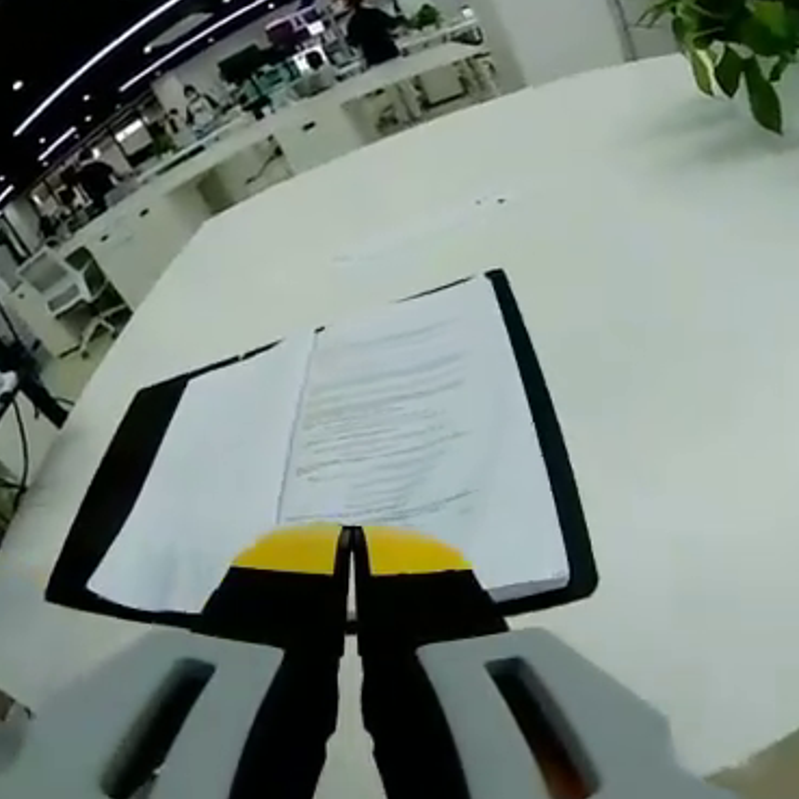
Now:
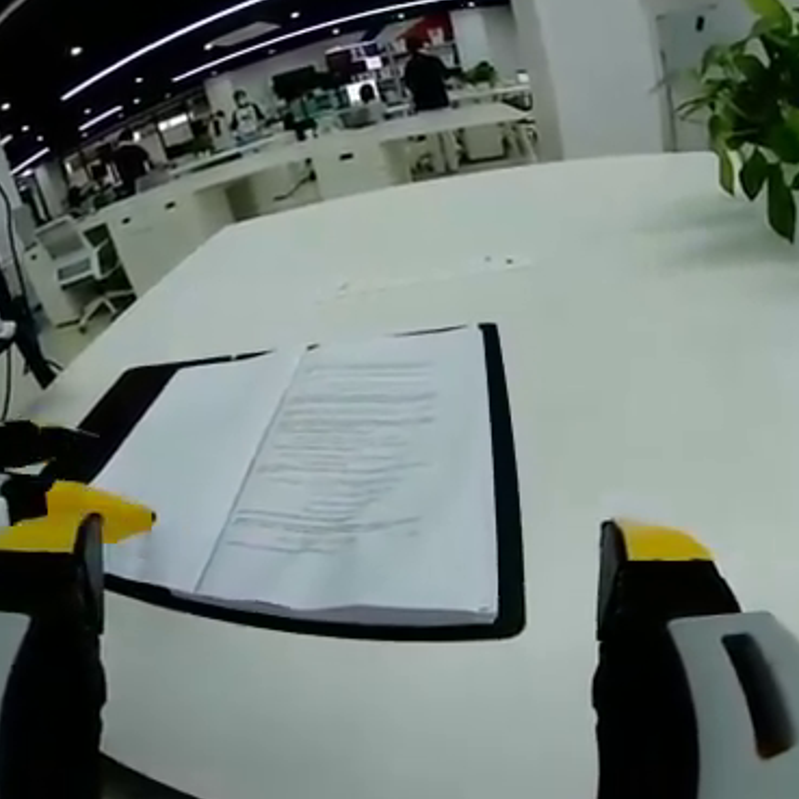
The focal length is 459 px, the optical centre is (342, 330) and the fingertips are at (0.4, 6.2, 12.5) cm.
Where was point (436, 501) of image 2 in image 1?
[483, 469]
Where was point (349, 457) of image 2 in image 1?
[385, 440]
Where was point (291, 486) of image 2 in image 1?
[332, 482]
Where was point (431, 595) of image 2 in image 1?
[499, 574]
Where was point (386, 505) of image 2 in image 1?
[434, 484]
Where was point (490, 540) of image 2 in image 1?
[547, 499]
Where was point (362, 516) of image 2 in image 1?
[412, 500]
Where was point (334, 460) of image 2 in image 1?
[370, 445]
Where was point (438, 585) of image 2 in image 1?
[505, 560]
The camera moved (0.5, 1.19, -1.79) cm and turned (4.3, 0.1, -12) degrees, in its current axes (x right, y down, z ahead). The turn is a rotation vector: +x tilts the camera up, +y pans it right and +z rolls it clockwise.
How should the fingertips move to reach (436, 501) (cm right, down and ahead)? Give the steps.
Match in image 1: (483, 469)
Lens distortion: small
Corrected for the turn = (483, 469) rotated by (-4.3, -0.1, 12) degrees = (450, 535)
Shift in y = 535 - 501 = 34 px
Pixels from centre = 535 - 330 = 205 px
Depth = (focal length · move down - pixels from centre · move ahead) / shift = (459 · 1.19 - 205 · (-1.79)) / 34 = (546.21 - (-366.95)) / 34 = 913.16 / 34 = 26.9 cm
Right of the camera ≈ 5.9 cm
Down from the camera ≈ 10.7 cm
Offset = (right, down, depth) - fingertips = (5.9, 10.7, 26.9) - (0.4, 6.2, 12.5) = (5.5, 4.5, 14.4) cm
Would closing now pinch that exact spot? no
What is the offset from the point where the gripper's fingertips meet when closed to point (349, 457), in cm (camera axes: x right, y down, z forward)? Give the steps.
Match in image 1: (385, 440)
Lens distortion: too large to triangulate
Estimated depth ≈ 33.2 cm
Right of the camera ≈ 0.5 cm
Down from the camera ≈ 9.5 cm
Offset = (right, down, depth) - fingertips = (0.5, 9.5, 33.2) - (0.4, 6.2, 12.5) = (0.1, 3.3, 20.7) cm
Would closing now pinch that exact spot? no
